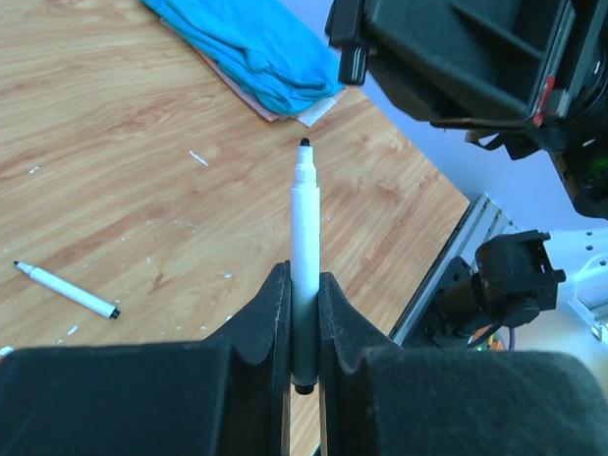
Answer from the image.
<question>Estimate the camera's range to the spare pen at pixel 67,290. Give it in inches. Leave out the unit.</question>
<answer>11.8</answer>
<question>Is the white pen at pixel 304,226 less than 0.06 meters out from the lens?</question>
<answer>No.</answer>
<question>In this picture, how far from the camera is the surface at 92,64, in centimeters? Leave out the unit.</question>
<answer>43.1</answer>
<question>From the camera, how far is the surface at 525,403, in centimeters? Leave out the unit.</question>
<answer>3.1</answer>
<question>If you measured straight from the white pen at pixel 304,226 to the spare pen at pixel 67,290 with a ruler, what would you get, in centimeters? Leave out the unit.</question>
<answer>26.5</answer>
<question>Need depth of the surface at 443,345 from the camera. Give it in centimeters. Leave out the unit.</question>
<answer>45.5</answer>
